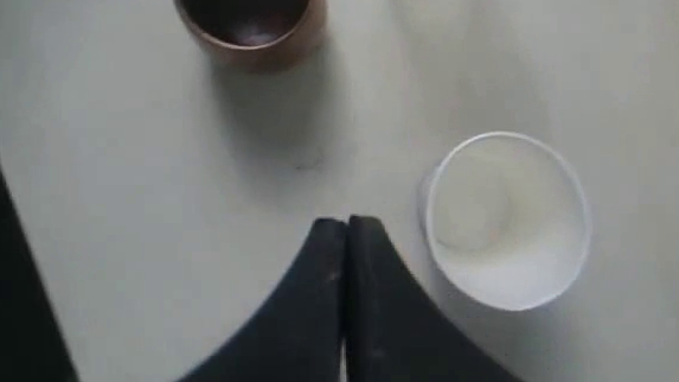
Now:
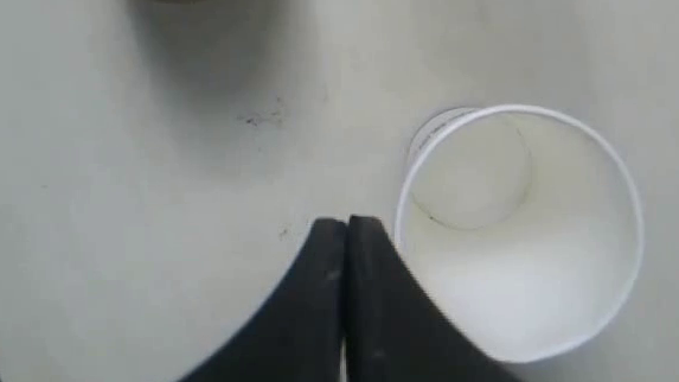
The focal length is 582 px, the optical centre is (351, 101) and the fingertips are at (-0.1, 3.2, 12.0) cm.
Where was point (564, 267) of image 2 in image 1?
[537, 261]
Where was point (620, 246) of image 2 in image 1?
[574, 236]
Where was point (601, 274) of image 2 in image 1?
[562, 257]
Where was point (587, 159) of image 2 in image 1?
[545, 173]
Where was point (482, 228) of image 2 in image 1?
[476, 249]
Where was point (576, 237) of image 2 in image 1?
[544, 239]
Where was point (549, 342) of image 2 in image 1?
[529, 301]
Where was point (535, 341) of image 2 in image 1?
[519, 302]
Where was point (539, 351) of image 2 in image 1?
[523, 306]
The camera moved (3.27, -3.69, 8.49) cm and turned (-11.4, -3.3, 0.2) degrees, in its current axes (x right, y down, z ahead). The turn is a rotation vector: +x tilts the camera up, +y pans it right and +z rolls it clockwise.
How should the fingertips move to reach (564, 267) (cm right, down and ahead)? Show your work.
Same point in image 1: (537, 261)
Lens distortion: small
Without the rotation = (537, 261) rotated by (11.4, 3.3, -0.2) degrees = (568, 143)
Disparity in y = 143 - 267 = -124 px
Pixels from centre = 143 - 101 = 42 px
Depth = (focal length × move down - pixels from centre × move ahead) / disparity = (582 × (-3.69) - 42 × 8.49) / (-124) = (-2147.58 - 356.58) / (-124) = -2504.16 / (-124) = 20.2 cm
Right of the camera = (x - centre x) × depth / focal length = (564 - 351) × 20.2 / 582 = 7.4 cm
Down from the camera = (y - centre y) × depth / focal length = (267 - 101) × 20.2 / 582 = 5.8 cm
From the fingertips = (right, down, depth) - fingertips = (7.4, 5.8, 20.2) - (-0.1, 3.2, 12.0) = (7.5, 2.6, 8.2) cm
Would the fingertips close on that exact spot? no
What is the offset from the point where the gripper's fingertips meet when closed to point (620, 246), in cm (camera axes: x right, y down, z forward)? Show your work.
Same point in image 1: (574, 236)
Lens distortion: small
Without the rotation = (574, 236) rotated by (11.4, 3.3, -0.2) degrees = (607, 119)
Disparity in y = 119 - 246 = -127 px
Pixels from centre = 119 - 101 = 18 px
Depth = (focal length × move down - pixels from centre × move ahead) / disparity = (582 × (-3.69) - 18 × 8.49) / (-127) = (-2147.58 - 152.82) / (-127) = -2300.4 / (-127) = 18.1 cm
Right of the camera = (x - centre x) × depth / focal length = (620 - 351) × 18.1 / 582 = 8.4 cm
Down from the camera = (y - centre y) × depth / focal length = (246 - 101) × 18.1 / 582 = 4.5 cm
From the fingertips = (right, down, depth) - fingertips = (8.4, 4.5, 18.1) - (-0.1, 3.2, 12.0) = (8.5, 1.3, 6.1) cm
Would the fingertips close on that exact spot? no
